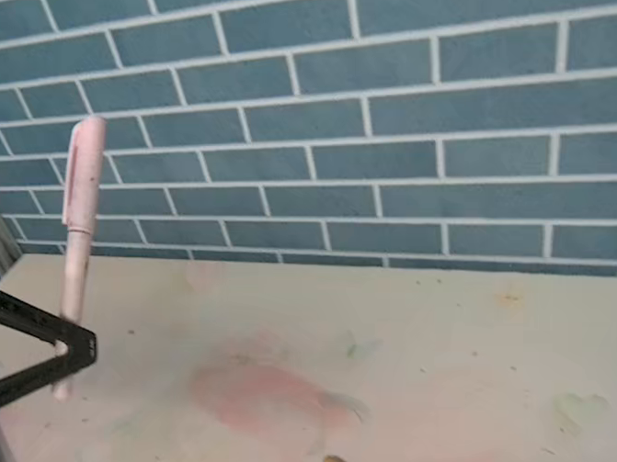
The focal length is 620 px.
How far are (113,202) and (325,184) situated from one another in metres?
0.28

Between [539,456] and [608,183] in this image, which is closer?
[539,456]

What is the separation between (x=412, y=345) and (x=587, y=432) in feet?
0.52

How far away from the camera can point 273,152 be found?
654 mm

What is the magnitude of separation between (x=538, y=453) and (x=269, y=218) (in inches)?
14.25

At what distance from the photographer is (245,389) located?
0.57 meters

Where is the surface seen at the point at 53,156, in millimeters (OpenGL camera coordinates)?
(-312, 81, -763)

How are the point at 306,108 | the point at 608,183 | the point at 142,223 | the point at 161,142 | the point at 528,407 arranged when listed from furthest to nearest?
the point at 142,223, the point at 161,142, the point at 306,108, the point at 608,183, the point at 528,407

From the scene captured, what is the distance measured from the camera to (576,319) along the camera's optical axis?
22.08 inches

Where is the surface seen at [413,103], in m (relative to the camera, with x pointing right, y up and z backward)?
(0.087, 0.096, -0.580)

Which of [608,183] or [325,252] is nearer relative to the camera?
[608,183]

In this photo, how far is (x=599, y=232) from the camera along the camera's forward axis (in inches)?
23.13

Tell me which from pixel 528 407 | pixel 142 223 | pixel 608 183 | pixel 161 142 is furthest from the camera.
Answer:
pixel 142 223

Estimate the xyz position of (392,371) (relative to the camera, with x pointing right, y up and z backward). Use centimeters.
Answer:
(7.4, -11.9, -55.1)

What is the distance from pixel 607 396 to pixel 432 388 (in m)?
0.13

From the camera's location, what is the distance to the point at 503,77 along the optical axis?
1.793 feet

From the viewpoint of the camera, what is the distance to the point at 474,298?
60.7 centimetres

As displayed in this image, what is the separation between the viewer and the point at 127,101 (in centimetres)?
68.0

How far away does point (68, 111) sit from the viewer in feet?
2.35

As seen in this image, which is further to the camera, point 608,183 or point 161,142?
point 161,142

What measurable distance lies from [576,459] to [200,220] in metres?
0.46

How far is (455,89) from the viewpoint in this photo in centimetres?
56.3

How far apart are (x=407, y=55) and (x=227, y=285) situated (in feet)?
0.96
